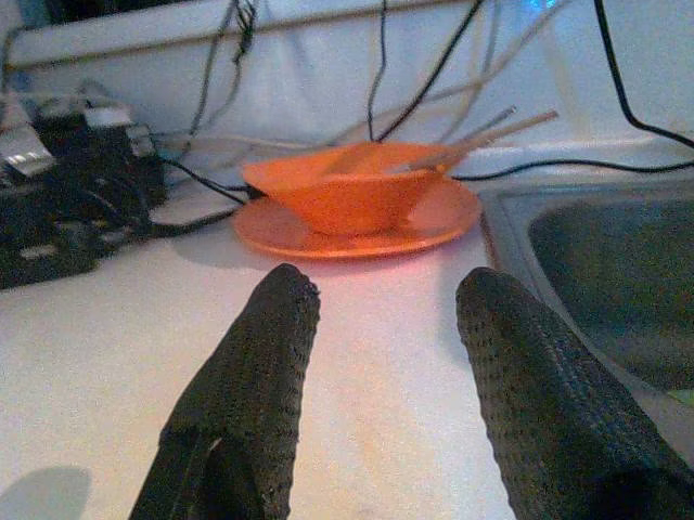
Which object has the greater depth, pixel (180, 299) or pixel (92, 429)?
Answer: Pixel (180, 299)
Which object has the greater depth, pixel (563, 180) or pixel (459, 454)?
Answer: Pixel (563, 180)
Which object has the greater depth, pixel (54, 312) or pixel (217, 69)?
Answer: Pixel (217, 69)
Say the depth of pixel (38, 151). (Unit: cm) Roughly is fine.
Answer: 50 cm
